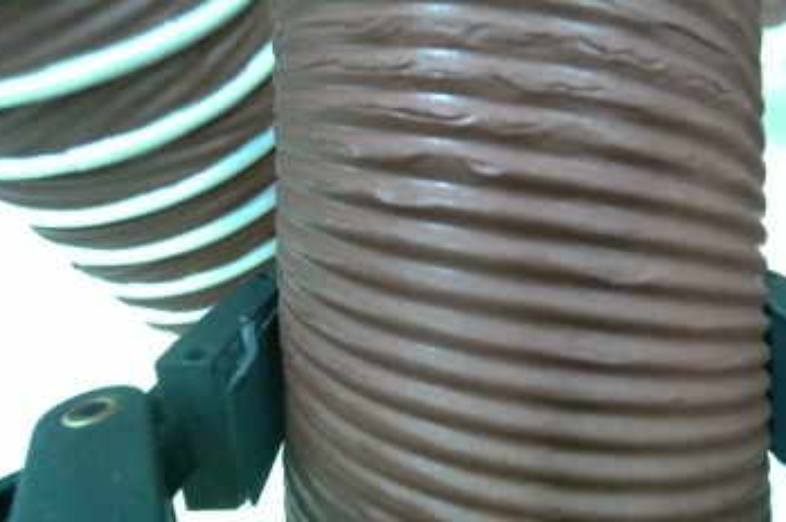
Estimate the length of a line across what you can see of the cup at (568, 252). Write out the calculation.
Physical span ~ 6.6 cm
Endpoints: (280, 252), (760, 252)
Span in the image = 760 - 280 = 480 px
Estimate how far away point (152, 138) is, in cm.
9.7
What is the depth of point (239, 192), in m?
0.119
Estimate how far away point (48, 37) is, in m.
0.081
